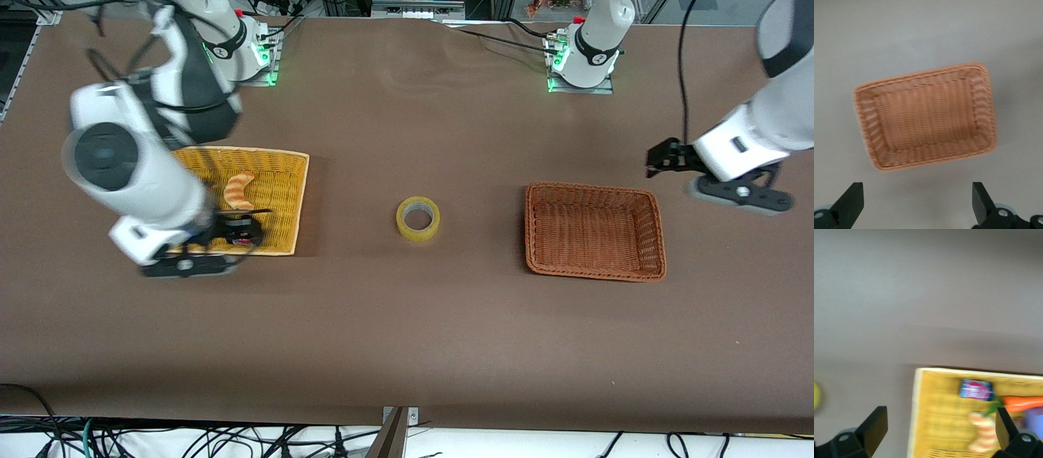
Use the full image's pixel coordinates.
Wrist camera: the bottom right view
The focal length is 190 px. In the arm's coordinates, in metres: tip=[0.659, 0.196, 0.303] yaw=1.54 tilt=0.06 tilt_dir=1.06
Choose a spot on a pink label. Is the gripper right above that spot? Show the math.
Pink label: pixel (976, 390)
Spot straight below the gripper: (943, 351)
Error right in the image ≈ 0.074 m
Error up in the image ≈ -0.088 m
Image right, in the arm's axes = (cos(yaw), sin(yaw)) = (cos(1.54), sin(1.54)) = (0.031, 1.000)
Image up, in the arm's axes = (-sin(yaw), cos(yaw)) = (-1.000, 0.031)
Move = error right × image right + error up × image up = 0.074 × (0.031, 1.000) + (-0.088) × (-1.000, 0.031) = (0.090, 0.071) m
Target = tip + move = (0.659, 0.196) + (0.090, 0.071) = (0.749, 0.267) m
Distance to move = √(0.090² + 0.071²) = 0.115 m
Lined up (within 0.02 m)? 0.115 ≥ 0.02, so no
